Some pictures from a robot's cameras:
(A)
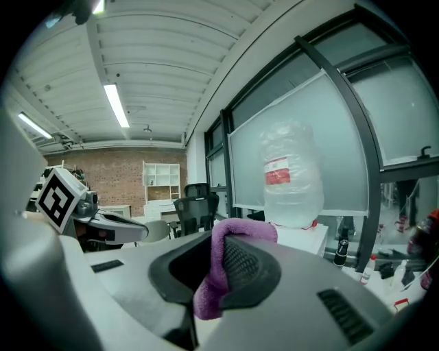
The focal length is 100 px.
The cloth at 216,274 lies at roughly 0.08 metres from the camera.
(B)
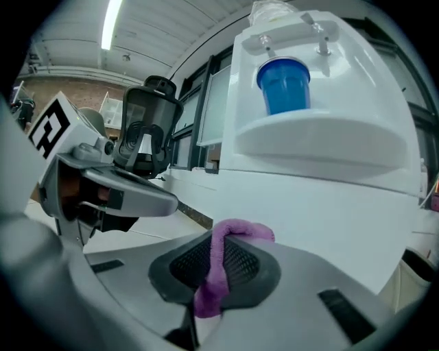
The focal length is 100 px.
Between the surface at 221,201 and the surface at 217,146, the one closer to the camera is the surface at 221,201.
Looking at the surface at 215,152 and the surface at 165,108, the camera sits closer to the surface at 165,108.
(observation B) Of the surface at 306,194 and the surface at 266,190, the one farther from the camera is the surface at 266,190.
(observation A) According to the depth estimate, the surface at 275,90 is 0.96 metres from the camera.
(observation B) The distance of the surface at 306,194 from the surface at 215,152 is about 1.31 metres.
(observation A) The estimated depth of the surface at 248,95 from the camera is 1.38 metres.
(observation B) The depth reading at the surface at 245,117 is 0.16 metres.
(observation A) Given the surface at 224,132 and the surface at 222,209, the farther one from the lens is the surface at 222,209.
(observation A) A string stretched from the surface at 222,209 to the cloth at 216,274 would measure 2.19 metres.
